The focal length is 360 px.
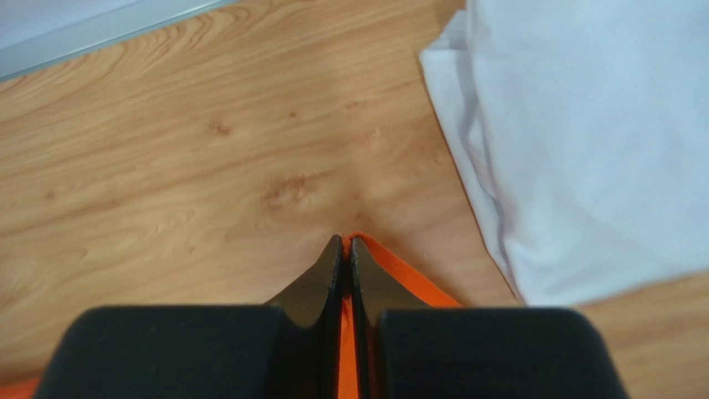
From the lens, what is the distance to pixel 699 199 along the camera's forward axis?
8.59 inches

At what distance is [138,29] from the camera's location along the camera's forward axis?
278 mm

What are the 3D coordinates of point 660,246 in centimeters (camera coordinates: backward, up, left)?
(-21.8, -3.0, -19.2)

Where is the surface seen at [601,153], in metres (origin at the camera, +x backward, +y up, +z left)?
(-0.216, 0.027, -0.154)

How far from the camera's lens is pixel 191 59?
0.898 feet

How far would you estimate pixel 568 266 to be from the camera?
0.227m

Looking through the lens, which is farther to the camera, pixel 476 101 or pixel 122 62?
pixel 122 62

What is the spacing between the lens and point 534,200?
219 mm

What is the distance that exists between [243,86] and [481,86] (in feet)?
0.561

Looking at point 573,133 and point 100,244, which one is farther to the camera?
point 100,244

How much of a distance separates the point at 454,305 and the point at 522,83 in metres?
0.154

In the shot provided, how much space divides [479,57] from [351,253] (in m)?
0.157

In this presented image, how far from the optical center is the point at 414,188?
0.858 feet

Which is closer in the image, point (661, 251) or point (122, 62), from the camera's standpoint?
point (661, 251)

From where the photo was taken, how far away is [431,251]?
261 mm

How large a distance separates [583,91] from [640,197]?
2.91 inches

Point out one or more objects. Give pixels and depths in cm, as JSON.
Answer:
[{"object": "white t-shirt", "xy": [599, 142], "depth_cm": 21.6}]

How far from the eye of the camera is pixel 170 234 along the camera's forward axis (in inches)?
10.88
